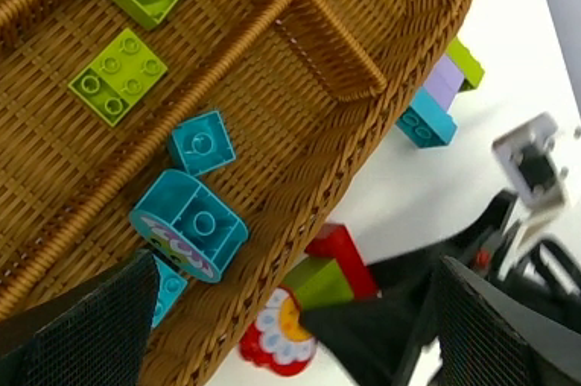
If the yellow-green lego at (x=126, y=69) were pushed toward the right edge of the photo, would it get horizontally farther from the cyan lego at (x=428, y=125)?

No.

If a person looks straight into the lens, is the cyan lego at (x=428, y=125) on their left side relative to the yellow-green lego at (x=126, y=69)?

Yes.

